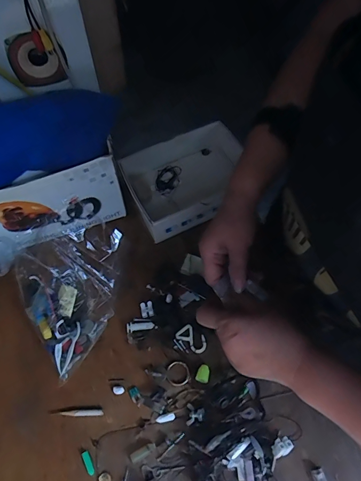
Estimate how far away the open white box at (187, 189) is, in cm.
58.9
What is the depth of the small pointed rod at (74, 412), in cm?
43.8
